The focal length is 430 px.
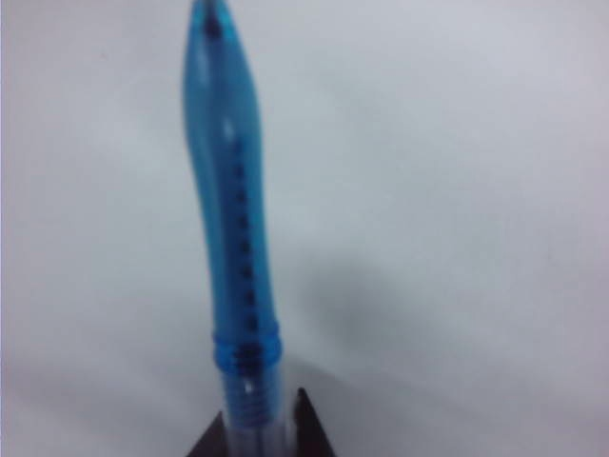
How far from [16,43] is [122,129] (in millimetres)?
36

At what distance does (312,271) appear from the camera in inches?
4.82

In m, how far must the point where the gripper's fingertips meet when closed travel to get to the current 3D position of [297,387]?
0.04

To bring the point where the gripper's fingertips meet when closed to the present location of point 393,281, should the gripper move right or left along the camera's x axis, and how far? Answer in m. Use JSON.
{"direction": "right", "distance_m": 0.032}

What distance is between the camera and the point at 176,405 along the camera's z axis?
13.5 centimetres

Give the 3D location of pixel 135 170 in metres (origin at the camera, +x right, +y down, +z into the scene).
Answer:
(-0.048, -0.016, 0.121)

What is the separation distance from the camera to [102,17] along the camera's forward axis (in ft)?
0.37

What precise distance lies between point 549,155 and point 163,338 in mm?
118

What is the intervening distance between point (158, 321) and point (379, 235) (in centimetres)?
7.0

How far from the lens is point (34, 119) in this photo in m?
0.12

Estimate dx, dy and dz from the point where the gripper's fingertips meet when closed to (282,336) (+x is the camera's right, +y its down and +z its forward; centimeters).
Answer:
(0.1, -0.5, 3.2)

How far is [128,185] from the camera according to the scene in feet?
0.40

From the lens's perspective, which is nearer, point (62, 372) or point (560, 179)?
point (560, 179)

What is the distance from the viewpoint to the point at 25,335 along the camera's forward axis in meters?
0.13

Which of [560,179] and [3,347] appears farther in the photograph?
[3,347]

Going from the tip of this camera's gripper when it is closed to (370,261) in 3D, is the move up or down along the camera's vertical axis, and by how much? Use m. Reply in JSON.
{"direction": "up", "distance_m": 0.028}

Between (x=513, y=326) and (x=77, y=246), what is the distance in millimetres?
126

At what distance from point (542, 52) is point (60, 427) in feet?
0.58

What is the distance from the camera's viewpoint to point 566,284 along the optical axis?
0.384 feet

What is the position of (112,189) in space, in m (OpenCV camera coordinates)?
(-0.056, -0.010, 0.122)

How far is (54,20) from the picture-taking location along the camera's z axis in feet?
0.37

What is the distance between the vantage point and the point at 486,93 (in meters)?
0.11

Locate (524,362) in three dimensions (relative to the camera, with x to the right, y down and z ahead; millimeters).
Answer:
(61, 38, 123)

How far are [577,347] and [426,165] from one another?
0.218 feet
